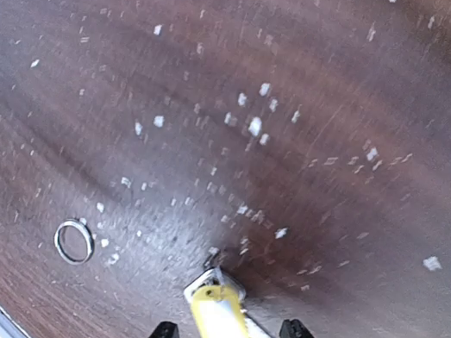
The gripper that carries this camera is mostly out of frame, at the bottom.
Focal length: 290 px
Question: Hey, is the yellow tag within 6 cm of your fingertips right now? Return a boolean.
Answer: true

